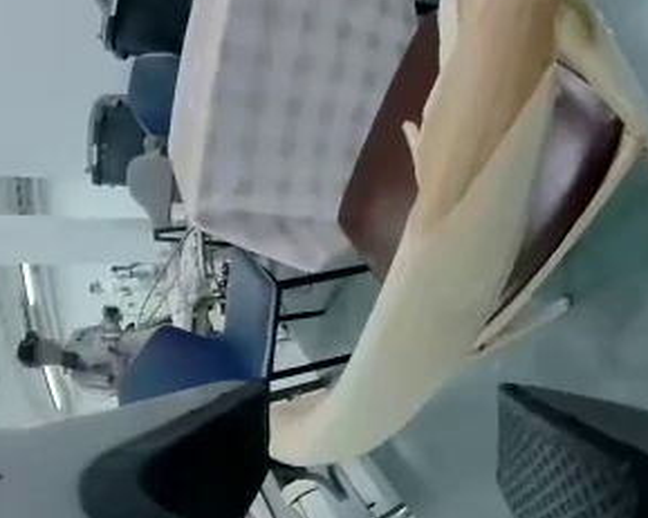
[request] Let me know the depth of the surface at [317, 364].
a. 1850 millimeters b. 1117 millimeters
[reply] b
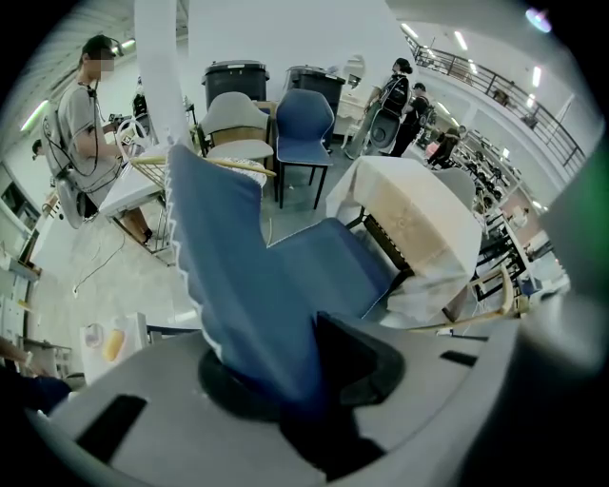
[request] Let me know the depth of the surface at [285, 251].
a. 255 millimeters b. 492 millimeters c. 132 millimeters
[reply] b
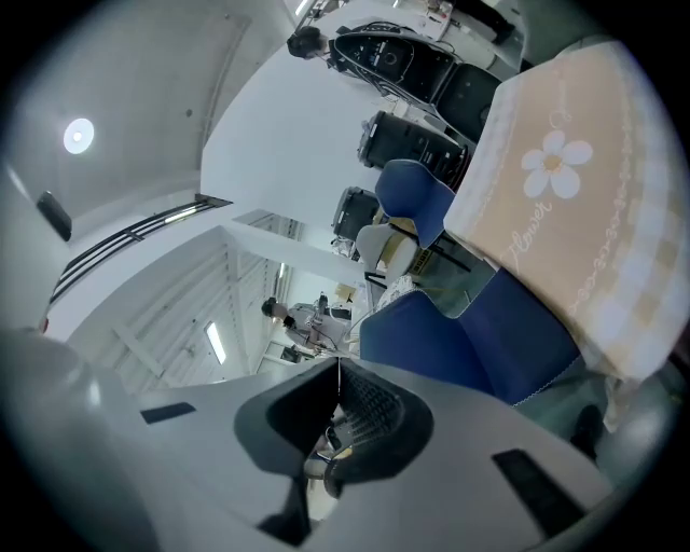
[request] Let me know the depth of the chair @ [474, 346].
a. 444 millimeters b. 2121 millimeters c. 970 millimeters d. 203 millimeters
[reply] a
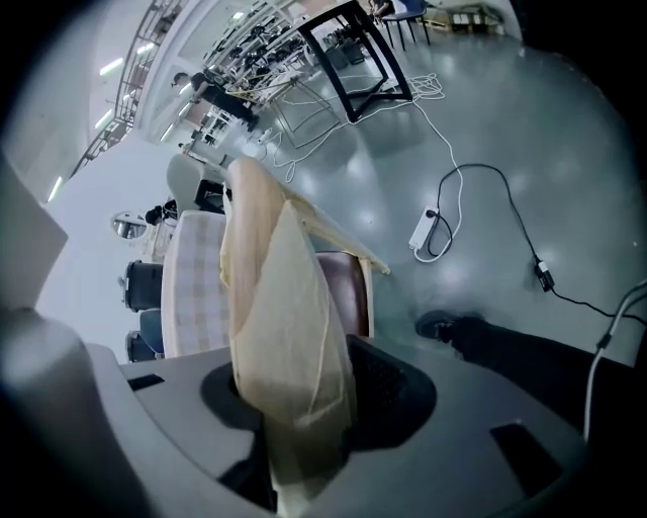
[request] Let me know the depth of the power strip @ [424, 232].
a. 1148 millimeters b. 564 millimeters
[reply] b
